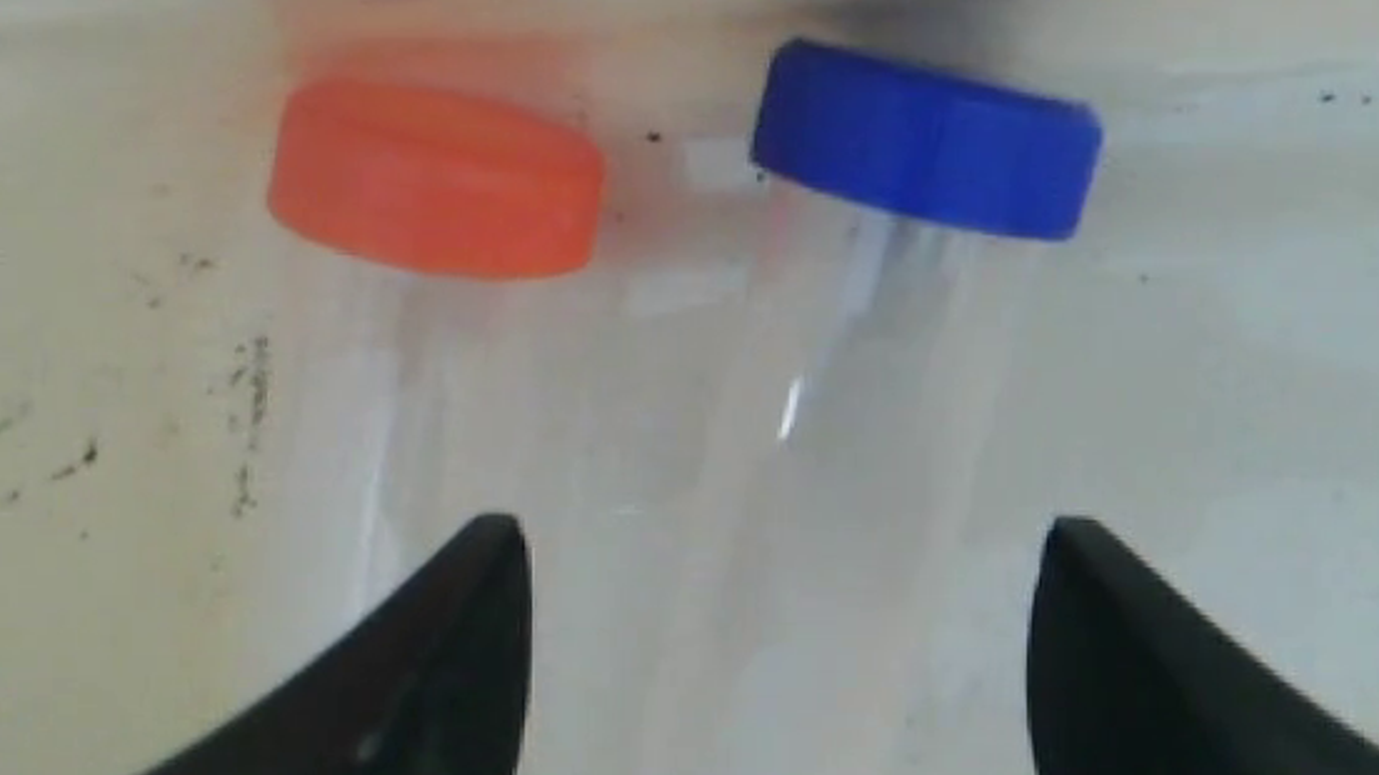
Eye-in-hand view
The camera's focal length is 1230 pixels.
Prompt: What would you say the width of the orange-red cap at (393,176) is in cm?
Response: 3.3

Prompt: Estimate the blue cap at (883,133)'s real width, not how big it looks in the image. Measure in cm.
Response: 1.4

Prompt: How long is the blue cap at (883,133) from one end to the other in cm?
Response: 3.2

